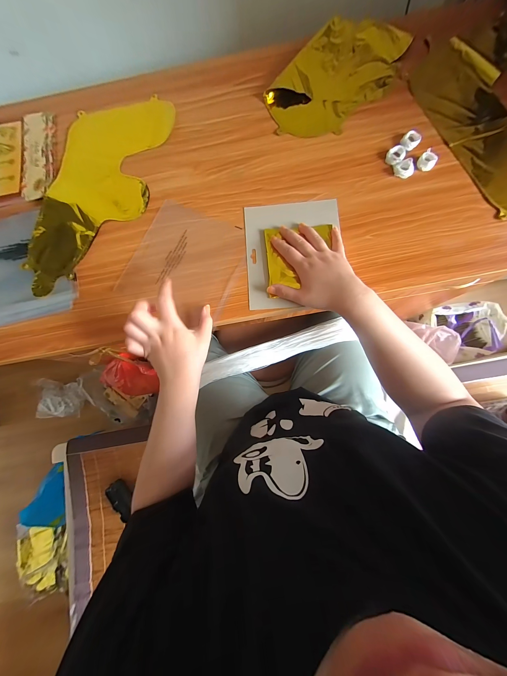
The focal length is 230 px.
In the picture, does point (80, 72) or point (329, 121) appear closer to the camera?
point (329, 121)

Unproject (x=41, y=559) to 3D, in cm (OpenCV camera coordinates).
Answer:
(-91.6, 95.4, 100.2)

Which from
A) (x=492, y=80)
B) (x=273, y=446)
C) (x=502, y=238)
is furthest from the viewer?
(x=492, y=80)

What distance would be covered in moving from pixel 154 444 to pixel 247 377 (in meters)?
0.29

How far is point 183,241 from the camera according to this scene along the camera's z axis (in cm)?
41.6

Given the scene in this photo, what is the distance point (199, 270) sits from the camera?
0.41 metres

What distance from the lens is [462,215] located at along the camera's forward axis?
39.2 centimetres

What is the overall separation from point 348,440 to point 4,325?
23.01 inches

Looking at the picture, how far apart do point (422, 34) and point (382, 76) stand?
0.10 meters

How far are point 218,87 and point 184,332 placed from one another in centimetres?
51.7

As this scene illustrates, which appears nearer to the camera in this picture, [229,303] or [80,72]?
[229,303]

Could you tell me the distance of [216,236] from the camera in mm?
416

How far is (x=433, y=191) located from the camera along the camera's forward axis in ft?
1.31

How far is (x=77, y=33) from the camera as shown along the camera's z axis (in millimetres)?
556

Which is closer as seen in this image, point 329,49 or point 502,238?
point 502,238

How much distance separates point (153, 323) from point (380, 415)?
506mm

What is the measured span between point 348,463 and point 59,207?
2.074 feet

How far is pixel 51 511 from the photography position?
0.88 m

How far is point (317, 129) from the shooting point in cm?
43.4

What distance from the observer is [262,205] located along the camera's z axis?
41.9cm

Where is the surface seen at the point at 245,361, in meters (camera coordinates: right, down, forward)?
(-0.021, 0.059, 0.587)

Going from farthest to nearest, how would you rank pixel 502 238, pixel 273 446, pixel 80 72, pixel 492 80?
pixel 80 72 > pixel 492 80 > pixel 502 238 > pixel 273 446

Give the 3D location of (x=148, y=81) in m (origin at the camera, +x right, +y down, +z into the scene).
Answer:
(-0.229, -0.562, 0.509)
